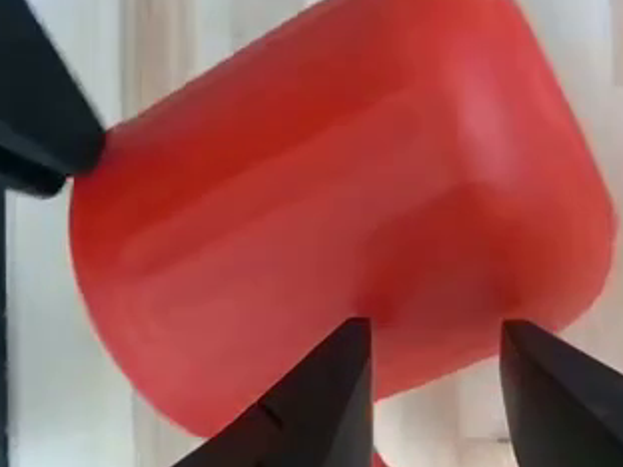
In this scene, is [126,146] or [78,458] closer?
[126,146]

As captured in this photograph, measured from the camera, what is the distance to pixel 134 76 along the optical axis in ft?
0.793

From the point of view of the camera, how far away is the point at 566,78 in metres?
0.163

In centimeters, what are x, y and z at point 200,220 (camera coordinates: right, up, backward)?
(-1.9, 0.2, -11.5)

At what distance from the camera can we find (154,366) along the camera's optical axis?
0.124m

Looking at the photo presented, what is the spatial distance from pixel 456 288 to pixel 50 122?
0.259 ft

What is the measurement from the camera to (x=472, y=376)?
6.86 inches

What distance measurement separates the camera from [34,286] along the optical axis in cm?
26.7

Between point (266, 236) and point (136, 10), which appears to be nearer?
point (266, 236)

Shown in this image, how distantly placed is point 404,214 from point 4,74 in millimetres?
73

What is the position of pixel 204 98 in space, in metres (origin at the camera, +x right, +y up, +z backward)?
(-0.019, 0.024, -0.120)

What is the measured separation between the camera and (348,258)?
108mm

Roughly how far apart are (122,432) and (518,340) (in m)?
0.183

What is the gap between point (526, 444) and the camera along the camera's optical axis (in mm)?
92

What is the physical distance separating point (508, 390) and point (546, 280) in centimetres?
1.9

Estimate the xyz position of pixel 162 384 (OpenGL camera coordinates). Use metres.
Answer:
(-0.027, -0.028, -0.125)

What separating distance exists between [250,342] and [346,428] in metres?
0.048

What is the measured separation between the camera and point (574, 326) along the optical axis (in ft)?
0.527

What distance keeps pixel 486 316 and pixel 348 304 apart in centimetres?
2.3

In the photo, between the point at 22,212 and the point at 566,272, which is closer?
the point at 566,272

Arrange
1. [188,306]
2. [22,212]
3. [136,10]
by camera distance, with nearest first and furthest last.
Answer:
1. [188,306]
2. [136,10]
3. [22,212]

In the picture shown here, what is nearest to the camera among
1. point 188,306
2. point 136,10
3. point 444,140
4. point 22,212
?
point 444,140

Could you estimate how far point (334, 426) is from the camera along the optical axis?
69mm
